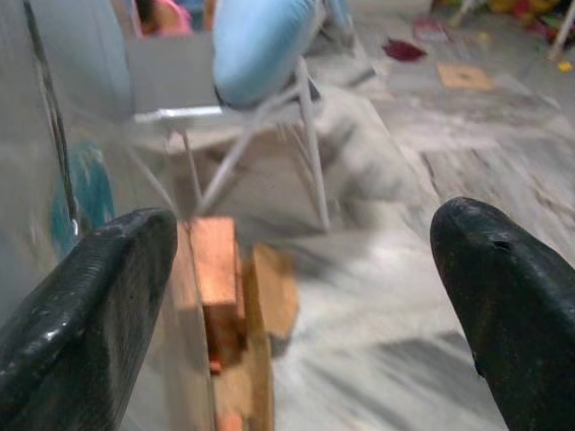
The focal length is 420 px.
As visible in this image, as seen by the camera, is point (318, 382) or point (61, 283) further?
point (318, 382)

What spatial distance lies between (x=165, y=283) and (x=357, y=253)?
99.7cm

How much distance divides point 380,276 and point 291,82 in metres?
0.523

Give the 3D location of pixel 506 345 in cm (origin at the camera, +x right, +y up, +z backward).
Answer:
(3.8, -2.3, -7.3)

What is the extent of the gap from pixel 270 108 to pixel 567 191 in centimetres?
103.5

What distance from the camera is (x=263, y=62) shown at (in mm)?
670

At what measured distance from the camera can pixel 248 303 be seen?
0.905 m

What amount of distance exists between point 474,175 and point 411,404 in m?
0.774

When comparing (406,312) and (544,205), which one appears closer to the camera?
(406,312)

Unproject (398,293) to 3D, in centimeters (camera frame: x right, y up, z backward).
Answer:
(26.6, -18.5, -99.7)

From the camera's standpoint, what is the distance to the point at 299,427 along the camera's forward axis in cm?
79.8

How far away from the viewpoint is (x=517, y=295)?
0.227 feet

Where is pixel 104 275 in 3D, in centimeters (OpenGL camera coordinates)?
(-2.9, -1.0, -6.5)

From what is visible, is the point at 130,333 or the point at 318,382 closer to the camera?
the point at 130,333

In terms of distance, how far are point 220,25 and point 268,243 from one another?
534mm

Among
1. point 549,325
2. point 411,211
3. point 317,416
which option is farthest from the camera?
point 411,211

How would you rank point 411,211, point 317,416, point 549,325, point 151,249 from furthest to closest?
point 411,211 → point 317,416 → point 151,249 → point 549,325

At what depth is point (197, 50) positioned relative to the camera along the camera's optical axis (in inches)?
36.68

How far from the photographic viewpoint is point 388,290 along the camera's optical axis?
3.287 feet

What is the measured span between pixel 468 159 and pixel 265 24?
966 mm

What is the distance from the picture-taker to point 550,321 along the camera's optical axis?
0.063 meters

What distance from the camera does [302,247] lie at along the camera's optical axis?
1.079 metres

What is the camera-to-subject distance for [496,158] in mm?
1383
